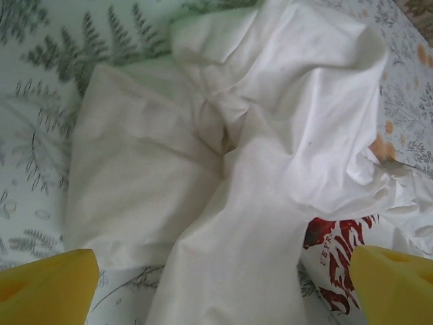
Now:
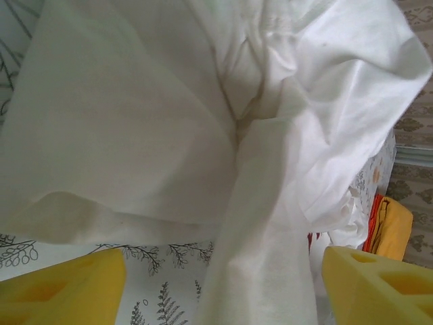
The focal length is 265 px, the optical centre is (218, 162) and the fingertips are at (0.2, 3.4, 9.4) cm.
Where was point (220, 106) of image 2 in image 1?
[203, 150]
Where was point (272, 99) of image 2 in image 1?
[235, 133]
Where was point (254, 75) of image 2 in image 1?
[218, 122]
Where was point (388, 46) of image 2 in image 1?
[338, 48]
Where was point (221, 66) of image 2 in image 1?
[191, 125]
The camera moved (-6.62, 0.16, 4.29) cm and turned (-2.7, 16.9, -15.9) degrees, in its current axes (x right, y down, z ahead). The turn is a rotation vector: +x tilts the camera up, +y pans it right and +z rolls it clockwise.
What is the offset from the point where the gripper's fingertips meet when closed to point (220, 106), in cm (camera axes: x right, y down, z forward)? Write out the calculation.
Same point in image 1: (203, 150)
Lens distortion: small
Corrected for the turn = (203, 150) rotated by (2.7, -16.9, 15.9) degrees = (128, 121)
Parallax in x = 128 - 220 = -92 px
Pixels from centre = 128 - 218 = -90 px
Depth = (focal length × move right - pixels from centre × move ahead) / parallax = (265 × (-6.62) - (-90) × 4.29) / (-92) = (-1754.3 - (-386.1)) / (-92) = -1368.2 / (-92) = 14.9 cm
Right of the camera = (x - centre x) × depth / focal length = (220 - 218) × 14.9 / 265 = 0.1 cm
Down from the camera = (y - centre y) × depth / focal length = (106 - 162) × 14.9 / 265 = -3.1 cm
From the fingertips = (right, down, depth) - fingertips = (0.1, -3.1, 14.9) - (0.2, 3.4, 9.4) = (-0.1, -6.5, 5.5) cm
Between the fingers? no
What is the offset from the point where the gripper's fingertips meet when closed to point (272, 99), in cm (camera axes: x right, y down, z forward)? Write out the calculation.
Same point in image 1: (235, 133)
Lens distortion: small
Corrected for the turn = (235, 133) rotated by (2.7, -16.9, 15.9) degrees = (166, 115)
Parallax in x = 166 - 272 = -106 px
Pixels from centre = 166 - 218 = -52 px
Depth = (focal length × move right - pixels from centre × move ahead) / parallax = (265 × (-6.62) - (-52) × 4.29) / (-106) = (-1754.3 - (-223.08)) / (-106) = -1531.22 / (-106) = 14.4 cm
Right of the camera = (x - centre x) × depth / focal length = (272 - 218) × 14.4 / 265 = 2.9 cm
Down from the camera = (y - centre y) × depth / focal length = (99 - 162) × 14.4 / 265 = -3.4 cm
From the fingertips = (right, down, depth) - fingertips = (2.9, -3.4, 14.4) - (0.2, 3.4, 9.4) = (2.7, -6.8, 5.0) cm
Between the fingers? no
